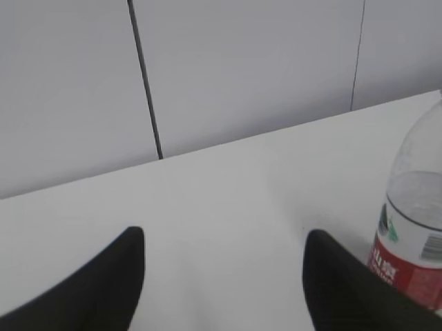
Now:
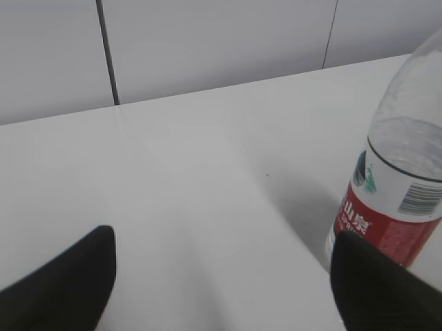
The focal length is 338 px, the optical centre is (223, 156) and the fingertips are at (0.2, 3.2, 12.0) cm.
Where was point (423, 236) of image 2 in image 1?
out of view
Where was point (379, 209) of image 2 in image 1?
[403, 256]
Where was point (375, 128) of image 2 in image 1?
[392, 184]
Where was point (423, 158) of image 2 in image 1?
[440, 209]
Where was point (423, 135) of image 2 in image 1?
[439, 186]
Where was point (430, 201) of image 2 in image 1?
out of view
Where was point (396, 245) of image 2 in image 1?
[424, 289]
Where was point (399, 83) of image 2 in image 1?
[411, 144]
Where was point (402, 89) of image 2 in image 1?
[415, 148]
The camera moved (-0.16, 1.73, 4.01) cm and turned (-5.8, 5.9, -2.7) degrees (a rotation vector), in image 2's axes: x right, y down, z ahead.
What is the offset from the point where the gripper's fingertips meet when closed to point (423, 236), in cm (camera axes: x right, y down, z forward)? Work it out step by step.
Match in image 1: out of view, so can't triangulate
Estimated depth ≈ 22.6 cm
Right of the camera ≈ 13.2 cm
Down from the camera ≈ 5.3 cm
Offset = (right, down, depth) - fingertips = (13.2, 5.3, 22.6) - (0.2, 3.2, 12.0) = (13.0, 2.1, 10.6) cm
Between the fingers? no
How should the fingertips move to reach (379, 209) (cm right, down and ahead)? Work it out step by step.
Match in image 1: (403, 256)
Lens distortion: small
Corrected for the turn = (403, 256) rotated by (5.8, -5.9, 2.7) degrees = (353, 223)
Shift in x = 353 - 379 = -26 px
Pixels from centre = 353 - 223 = 130 px
Depth = (focal length · move right - pixels from centre · move ahead) / shift = (338 · (-0.16) - 130 · 4.01) / (-26) = (-54.08 - 521.3) / (-26) = -575.38 / (-26) = 22.1 cm
Right of the camera = (x - centre x) · depth / focal length = (379 - 223) · 22.1 / 338 = 10.2 cm
Down from the camera = (y - centre y) · depth / focal length = (209 - 156) · 22.1 / 338 = 3.5 cm
Offset = (right, down, depth) - fingertips = (10.2, 3.5, 22.1) - (0.2, 3.2, 12.0) = (10.0, 0.3, 10.1) cm
Between the fingers? no
